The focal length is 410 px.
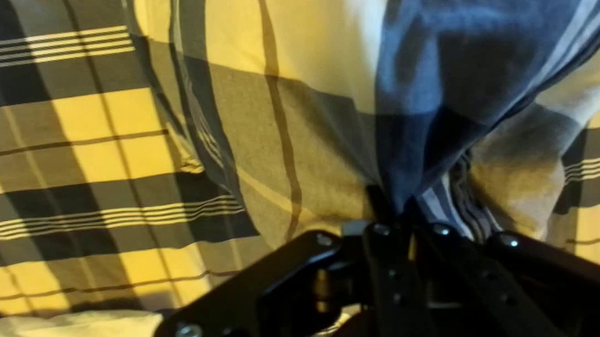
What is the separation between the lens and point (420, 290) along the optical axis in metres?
0.09

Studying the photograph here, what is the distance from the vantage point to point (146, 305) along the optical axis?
0.89 meters

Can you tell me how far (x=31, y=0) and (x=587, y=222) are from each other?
1039 mm

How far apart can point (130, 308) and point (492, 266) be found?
0.93 meters

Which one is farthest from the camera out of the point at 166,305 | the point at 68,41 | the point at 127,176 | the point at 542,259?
the point at 166,305

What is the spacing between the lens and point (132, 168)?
2.433ft

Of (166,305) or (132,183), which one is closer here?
(132,183)

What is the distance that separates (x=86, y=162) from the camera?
29.02 inches

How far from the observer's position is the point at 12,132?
28.07 inches

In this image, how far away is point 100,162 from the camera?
2.416ft

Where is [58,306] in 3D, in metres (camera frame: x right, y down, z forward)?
(-0.519, 0.296, 0.892)

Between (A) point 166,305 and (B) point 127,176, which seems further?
(A) point 166,305

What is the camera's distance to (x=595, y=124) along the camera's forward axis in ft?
2.31

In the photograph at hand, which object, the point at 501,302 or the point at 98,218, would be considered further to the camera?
the point at 98,218

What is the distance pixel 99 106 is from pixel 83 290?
16.68 inches

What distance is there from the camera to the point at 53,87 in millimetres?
674

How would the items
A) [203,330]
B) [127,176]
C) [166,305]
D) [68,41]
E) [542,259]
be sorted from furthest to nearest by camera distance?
[166,305] > [127,176] > [68,41] > [542,259] > [203,330]

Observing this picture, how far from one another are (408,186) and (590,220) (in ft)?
2.77

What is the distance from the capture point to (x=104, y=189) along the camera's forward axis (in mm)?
763

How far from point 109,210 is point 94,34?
32.5cm

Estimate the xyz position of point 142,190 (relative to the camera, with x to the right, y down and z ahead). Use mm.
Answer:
(-290, 41, 762)

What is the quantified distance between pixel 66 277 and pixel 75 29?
0.52m

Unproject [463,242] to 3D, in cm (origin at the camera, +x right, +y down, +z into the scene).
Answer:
(4.9, 2.2, 12.0)
